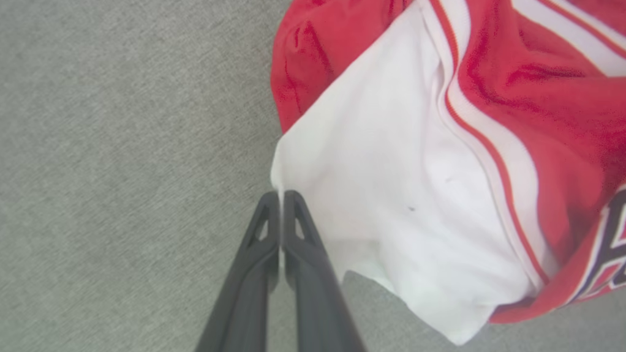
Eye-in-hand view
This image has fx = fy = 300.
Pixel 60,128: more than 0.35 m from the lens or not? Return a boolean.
false
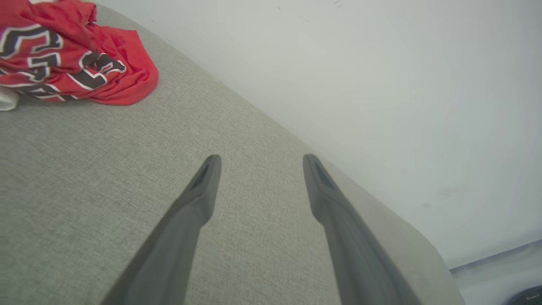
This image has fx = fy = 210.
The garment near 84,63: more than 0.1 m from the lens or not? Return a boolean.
true
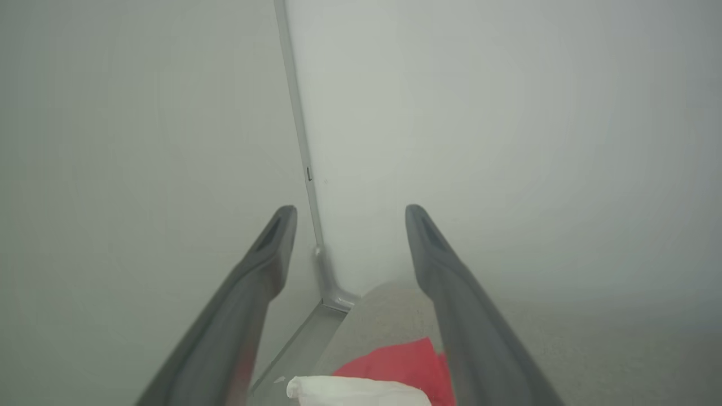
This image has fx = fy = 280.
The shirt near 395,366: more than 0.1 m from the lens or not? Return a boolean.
true
